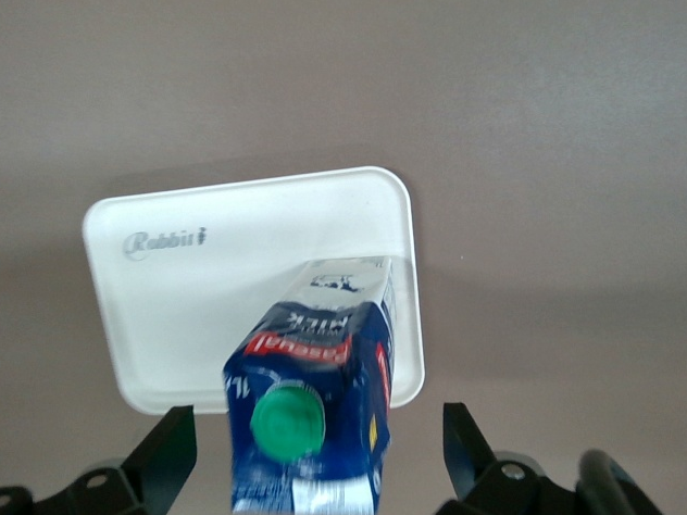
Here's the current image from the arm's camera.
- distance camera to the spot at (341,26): 33.8 centimeters
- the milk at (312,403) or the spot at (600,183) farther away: the spot at (600,183)
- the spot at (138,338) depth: 41.7 centimeters
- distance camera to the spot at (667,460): 37.2 centimeters
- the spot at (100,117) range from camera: 38.1 centimeters
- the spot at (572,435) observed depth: 38.0 centimeters
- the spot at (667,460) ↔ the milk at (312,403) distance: 37.9 centimeters
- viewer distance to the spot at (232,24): 34.9 centimeters
